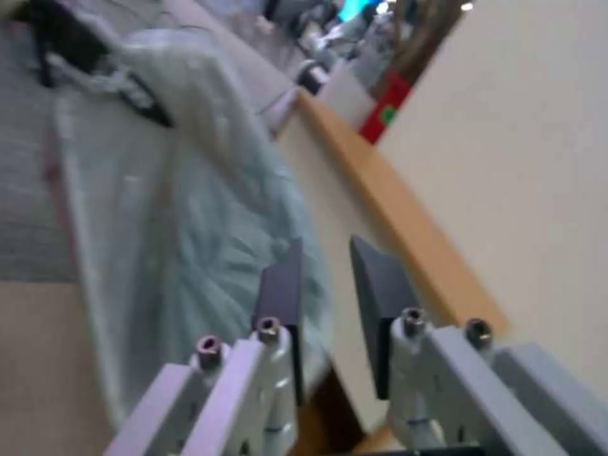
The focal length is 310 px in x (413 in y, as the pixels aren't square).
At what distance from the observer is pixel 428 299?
0.365m

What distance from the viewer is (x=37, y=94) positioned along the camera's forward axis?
2.427ft

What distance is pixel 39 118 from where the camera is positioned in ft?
2.317

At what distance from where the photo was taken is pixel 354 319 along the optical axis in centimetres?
44.6

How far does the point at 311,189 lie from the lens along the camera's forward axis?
51.0 cm
